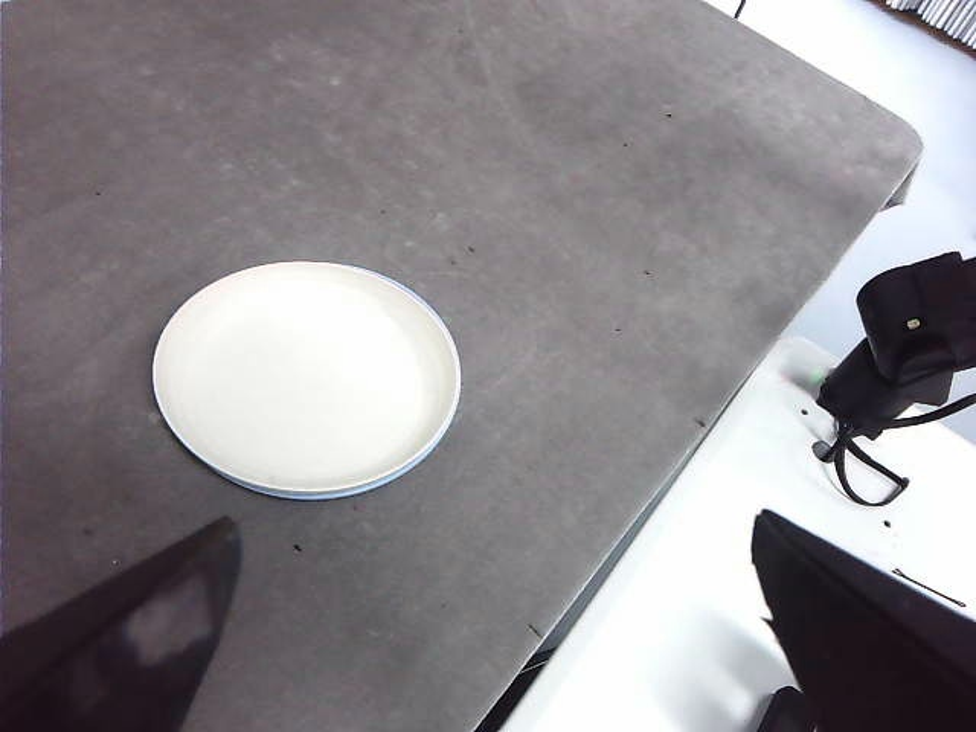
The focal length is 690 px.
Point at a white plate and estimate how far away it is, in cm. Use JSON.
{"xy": [307, 377], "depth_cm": 50.4}
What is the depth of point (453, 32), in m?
0.812
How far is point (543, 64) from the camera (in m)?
0.811
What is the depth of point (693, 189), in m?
0.733
